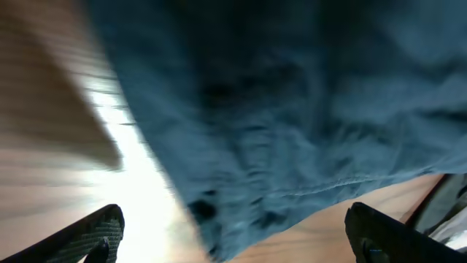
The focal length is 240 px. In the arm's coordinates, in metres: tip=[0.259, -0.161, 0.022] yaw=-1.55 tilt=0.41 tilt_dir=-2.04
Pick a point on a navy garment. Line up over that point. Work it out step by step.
Navy garment: pixel (295, 96)
Going straight down, the gripper lands at: (210, 162)
Offset right in the image ≈ 0.045 m
Offset up in the image ≈ 0.029 m
Image right, in the arm's axes = (cos(yaw), sin(yaw)) = (cos(-1.55), sin(-1.55)) = (0.021, -1.000)
Image up, in the arm's axes = (-sin(yaw), cos(yaw)) = (1.000, 0.021)
Move = offset right * image right + offset up * image up = 0.045 * (0.021, -1.000) + 0.029 * (1.000, 0.021) = (0.030, -0.044) m
Target = tip + move = (0.259, -0.161) + (0.030, -0.044) = (0.289, -0.205) m
Distance to move = sqrt(0.030^2 + (-0.044)^2) = 0.053 m
Lined up to begin with (within 0.02 m)? 0.053 >= 0.02, so no
